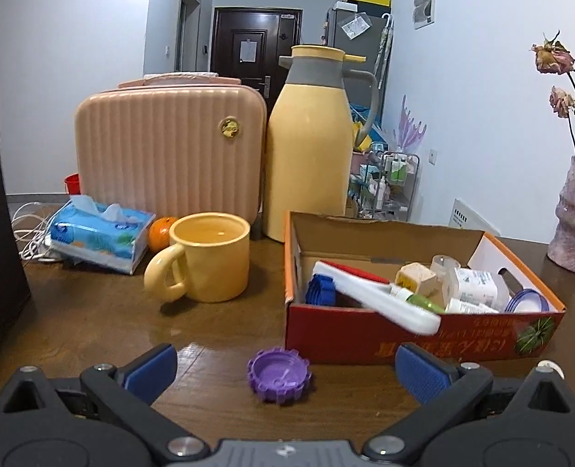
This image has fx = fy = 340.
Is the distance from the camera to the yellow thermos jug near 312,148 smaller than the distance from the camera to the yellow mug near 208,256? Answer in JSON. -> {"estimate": false}
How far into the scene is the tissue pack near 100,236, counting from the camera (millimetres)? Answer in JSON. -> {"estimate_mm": 404}
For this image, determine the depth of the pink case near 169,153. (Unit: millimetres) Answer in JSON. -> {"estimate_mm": 483}
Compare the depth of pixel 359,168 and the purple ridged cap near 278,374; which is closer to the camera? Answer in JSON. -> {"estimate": "purple ridged cap near 278,374"}
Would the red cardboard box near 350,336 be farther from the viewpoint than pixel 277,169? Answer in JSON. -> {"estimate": false}
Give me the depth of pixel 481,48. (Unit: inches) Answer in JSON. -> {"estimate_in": 49.8}
